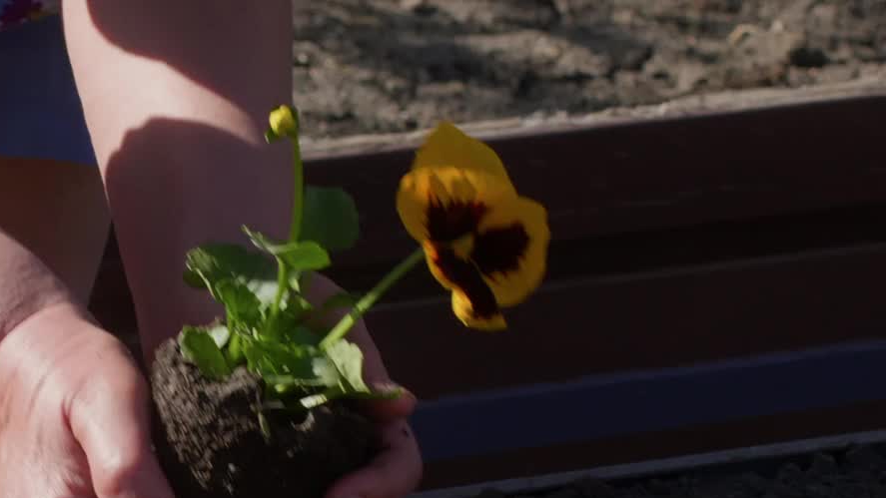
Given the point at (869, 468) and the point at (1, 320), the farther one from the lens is the point at (869, 468).
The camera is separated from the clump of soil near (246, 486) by 87.9cm.
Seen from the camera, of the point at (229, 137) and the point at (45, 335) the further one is the point at (229, 137).
